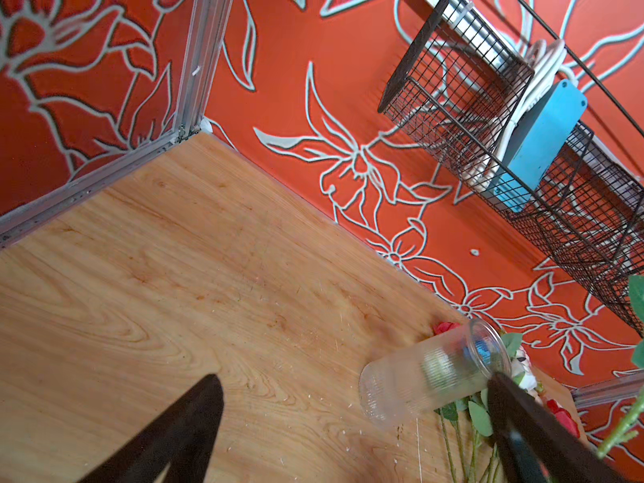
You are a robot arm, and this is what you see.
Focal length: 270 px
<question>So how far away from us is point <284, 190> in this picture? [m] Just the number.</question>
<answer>0.564</answer>
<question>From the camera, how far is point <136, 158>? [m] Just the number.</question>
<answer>0.482</answer>
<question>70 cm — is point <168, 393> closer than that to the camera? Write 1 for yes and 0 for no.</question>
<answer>1</answer>
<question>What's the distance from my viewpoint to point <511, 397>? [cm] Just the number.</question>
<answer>7.4</answer>
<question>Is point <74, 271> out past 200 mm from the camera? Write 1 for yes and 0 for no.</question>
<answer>1</answer>
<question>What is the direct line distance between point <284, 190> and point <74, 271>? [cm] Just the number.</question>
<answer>32.9</answer>
